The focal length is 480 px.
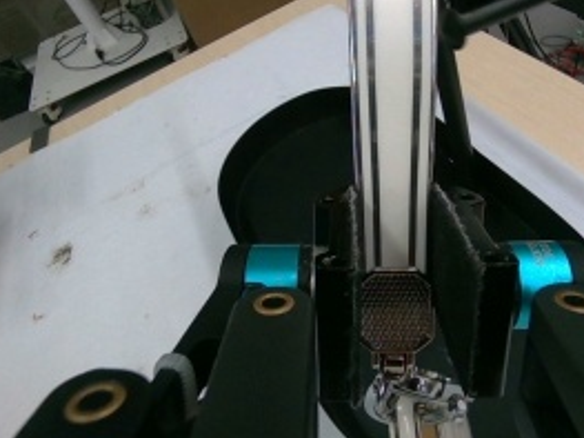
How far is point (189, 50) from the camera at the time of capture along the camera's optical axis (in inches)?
75.40

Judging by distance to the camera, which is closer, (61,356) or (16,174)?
(61,356)

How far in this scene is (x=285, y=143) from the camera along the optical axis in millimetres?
392

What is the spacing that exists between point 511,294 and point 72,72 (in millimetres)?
2216

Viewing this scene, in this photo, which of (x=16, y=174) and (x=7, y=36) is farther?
(x=7, y=36)

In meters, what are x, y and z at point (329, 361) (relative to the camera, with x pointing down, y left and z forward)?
(0.023, -0.006, 0.077)

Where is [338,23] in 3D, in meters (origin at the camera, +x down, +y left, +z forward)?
(-0.204, -0.050, 0.497)

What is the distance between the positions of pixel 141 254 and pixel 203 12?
1.623 m

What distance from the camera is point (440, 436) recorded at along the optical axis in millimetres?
94

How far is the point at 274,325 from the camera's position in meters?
0.063

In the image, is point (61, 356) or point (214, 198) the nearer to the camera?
point (61, 356)

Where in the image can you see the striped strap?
(389, 110)

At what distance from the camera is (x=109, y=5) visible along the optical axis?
85.74 inches

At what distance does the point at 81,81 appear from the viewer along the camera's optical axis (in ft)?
6.302

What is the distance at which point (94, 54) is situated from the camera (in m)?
2.047

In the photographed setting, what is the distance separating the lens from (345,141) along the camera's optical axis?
0.370 m

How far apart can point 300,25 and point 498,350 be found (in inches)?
19.85

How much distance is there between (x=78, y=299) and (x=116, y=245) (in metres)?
0.047
